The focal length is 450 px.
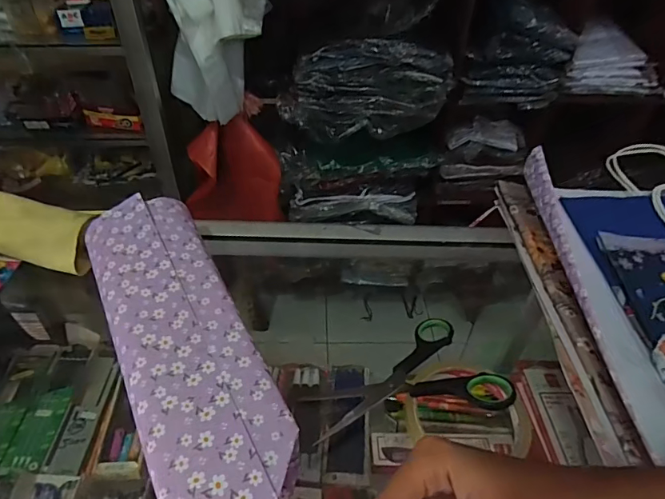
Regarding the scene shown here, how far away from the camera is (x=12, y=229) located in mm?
435

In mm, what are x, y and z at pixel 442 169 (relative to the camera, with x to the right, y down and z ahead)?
(311, -227, 1308)

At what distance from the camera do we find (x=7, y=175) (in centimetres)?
135.5

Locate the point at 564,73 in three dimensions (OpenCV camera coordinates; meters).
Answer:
(0.532, -0.404, 1.069)

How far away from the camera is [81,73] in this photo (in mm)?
1088

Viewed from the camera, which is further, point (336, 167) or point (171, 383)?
point (336, 167)

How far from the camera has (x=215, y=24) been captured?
881 millimetres

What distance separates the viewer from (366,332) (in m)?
1.75

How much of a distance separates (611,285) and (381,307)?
1334mm

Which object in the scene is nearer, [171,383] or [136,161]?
[171,383]

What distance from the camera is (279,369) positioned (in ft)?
1.99

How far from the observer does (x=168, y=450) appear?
0.867ft

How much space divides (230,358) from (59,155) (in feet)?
4.31

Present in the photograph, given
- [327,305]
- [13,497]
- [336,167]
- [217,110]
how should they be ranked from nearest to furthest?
[13,497] → [217,110] → [336,167] → [327,305]

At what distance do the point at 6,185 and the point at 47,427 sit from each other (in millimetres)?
1136

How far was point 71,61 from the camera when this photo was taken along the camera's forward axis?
1.07 metres

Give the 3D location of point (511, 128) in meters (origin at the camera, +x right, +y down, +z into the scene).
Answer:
(0.464, -0.316, 1.207)

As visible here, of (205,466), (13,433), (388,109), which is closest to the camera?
(205,466)

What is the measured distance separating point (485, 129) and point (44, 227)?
3.368 ft

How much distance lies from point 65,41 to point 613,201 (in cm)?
111.2

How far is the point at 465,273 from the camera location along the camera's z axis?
1637mm

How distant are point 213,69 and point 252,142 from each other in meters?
0.22

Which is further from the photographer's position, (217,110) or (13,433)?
(217,110)
